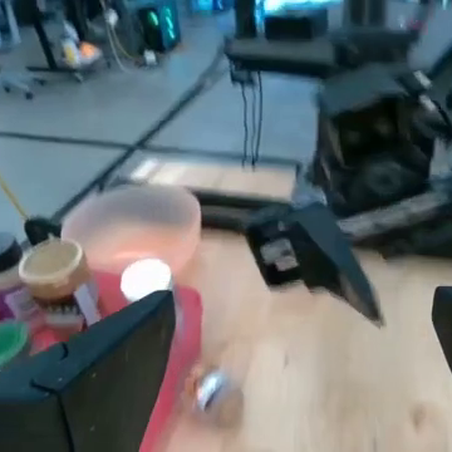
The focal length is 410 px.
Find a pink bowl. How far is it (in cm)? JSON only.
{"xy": [132, 224], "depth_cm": 57.1}
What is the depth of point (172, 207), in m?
0.555
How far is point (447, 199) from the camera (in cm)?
24.6
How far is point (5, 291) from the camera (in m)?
0.411
